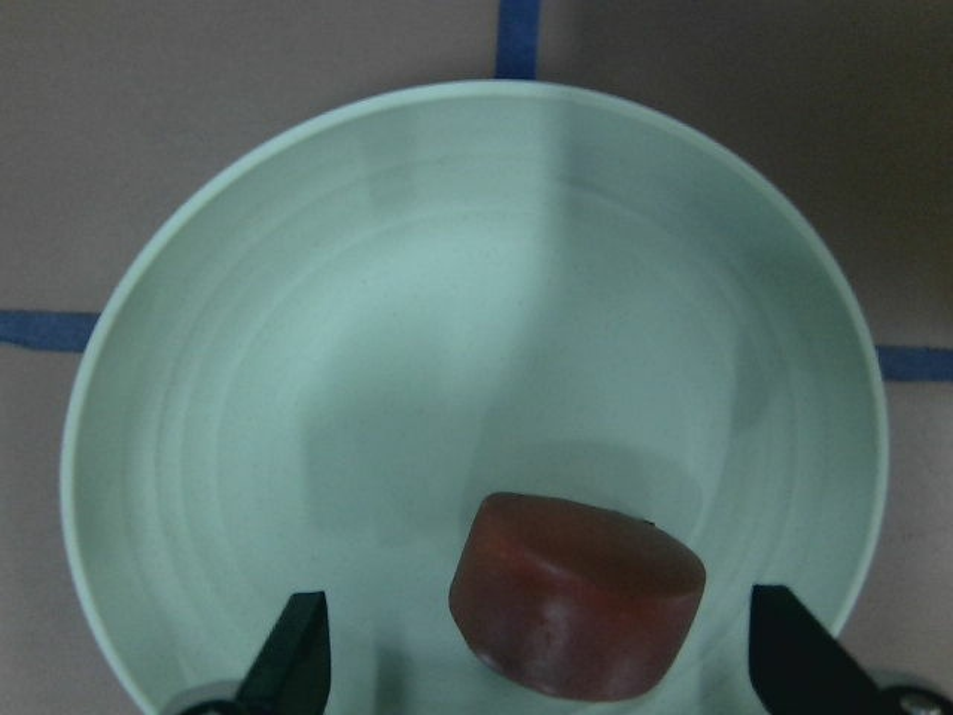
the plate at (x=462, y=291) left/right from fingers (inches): left: 0.7
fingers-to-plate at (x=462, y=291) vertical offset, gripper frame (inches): up: 2.9
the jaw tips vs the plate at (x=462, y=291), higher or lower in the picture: lower
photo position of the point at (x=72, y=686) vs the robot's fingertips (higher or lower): lower
